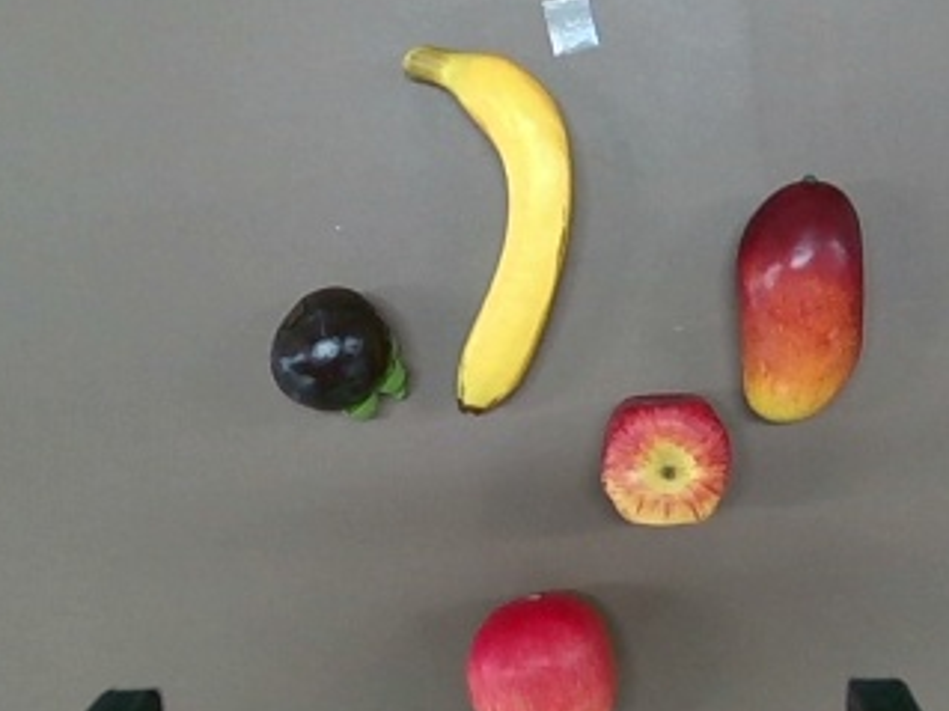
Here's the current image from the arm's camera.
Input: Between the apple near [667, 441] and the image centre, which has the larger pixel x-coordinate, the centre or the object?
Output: The object.
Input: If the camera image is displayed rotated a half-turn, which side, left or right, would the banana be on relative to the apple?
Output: Right.
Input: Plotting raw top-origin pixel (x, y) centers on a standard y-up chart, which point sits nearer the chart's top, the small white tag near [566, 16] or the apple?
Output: The apple.
